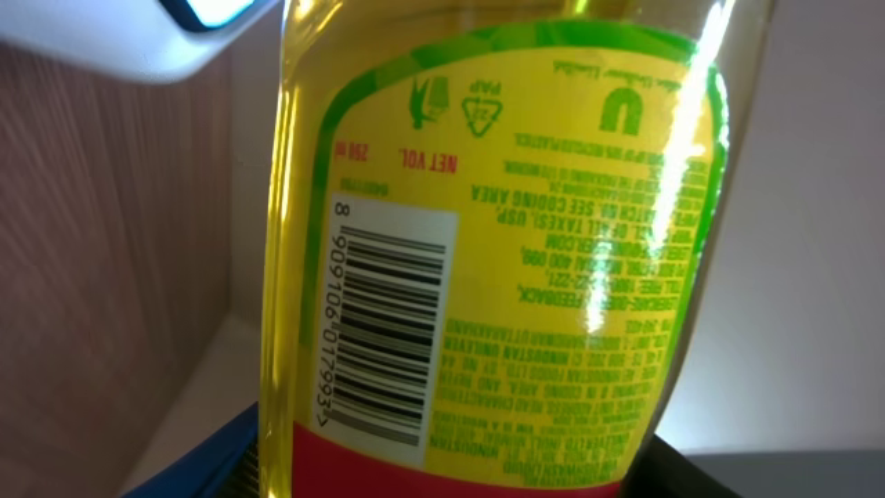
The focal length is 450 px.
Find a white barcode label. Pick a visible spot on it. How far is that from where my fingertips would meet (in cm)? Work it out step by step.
Where the fingertips would meet: at (437, 412), depth: about 9.5 cm
White barcode label: at (392, 240), depth: about 5.4 cm
Forward = object depth - fingertip depth = 5.4 - 9.5 = -4.1 cm
Right of the fingertips: about -0.5 cm
Down from the fingertips: about -3.6 cm
Distance = sqrt(forward^2 + right^2 + down^2) = sqrt((-4.1)^2 + (-0.5)^2 + (-3.6)^2) = 5.5 cm
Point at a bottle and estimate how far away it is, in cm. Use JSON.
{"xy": [508, 130], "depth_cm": 5.1}
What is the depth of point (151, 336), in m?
0.420
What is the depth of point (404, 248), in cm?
5.4
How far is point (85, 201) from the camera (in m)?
0.227
